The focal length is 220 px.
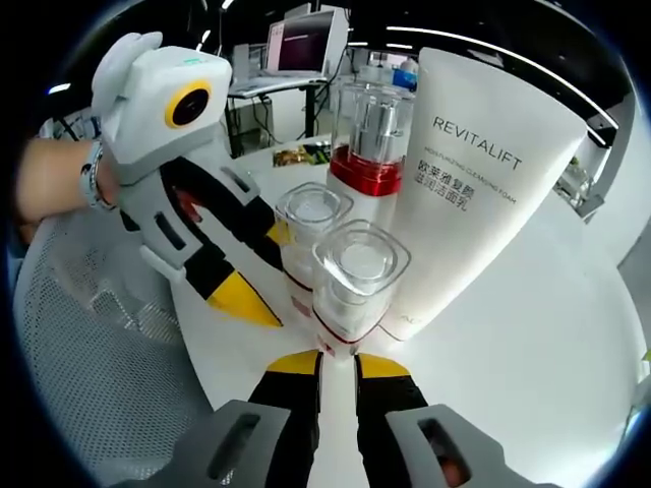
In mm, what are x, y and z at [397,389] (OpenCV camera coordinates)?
(24, 55, 73)

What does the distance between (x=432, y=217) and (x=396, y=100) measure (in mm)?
51

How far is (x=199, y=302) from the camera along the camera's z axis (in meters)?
0.174

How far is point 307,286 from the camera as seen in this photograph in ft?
0.348

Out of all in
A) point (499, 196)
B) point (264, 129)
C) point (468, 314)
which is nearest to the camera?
point (499, 196)

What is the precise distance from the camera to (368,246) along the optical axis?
0.236 feet

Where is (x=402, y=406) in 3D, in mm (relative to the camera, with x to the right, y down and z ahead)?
(23, 56, 62)

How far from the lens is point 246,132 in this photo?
1.966 meters

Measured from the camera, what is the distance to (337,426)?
12.0 cm

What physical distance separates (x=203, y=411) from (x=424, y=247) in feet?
0.640

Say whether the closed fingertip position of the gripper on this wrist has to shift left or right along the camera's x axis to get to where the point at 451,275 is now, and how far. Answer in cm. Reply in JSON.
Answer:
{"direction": "right", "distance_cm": 3.6}

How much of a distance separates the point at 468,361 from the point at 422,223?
0.158 meters

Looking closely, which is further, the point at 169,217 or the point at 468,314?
the point at 468,314

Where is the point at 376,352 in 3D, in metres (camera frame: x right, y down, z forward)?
(0.031, 0.079, 0.160)

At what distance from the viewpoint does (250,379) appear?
0.137m

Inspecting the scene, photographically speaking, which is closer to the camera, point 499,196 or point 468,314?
point 499,196

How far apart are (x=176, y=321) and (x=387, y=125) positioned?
233 mm

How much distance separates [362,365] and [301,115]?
2041mm

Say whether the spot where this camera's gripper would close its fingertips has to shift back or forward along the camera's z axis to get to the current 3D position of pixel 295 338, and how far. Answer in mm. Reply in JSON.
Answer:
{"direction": "forward", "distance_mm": 36}

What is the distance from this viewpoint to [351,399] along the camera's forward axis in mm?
135

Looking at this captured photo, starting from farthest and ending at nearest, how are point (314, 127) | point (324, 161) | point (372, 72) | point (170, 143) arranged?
point (372, 72) > point (314, 127) > point (324, 161) > point (170, 143)

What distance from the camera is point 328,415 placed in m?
0.125

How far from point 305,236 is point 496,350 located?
0.711ft

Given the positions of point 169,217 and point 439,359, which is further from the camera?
point 439,359

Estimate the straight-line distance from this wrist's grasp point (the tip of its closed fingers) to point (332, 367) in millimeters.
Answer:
43

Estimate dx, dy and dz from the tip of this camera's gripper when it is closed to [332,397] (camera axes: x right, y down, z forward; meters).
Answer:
(-0.017, 0.051, 0.007)

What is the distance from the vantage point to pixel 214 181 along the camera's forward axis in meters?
0.118
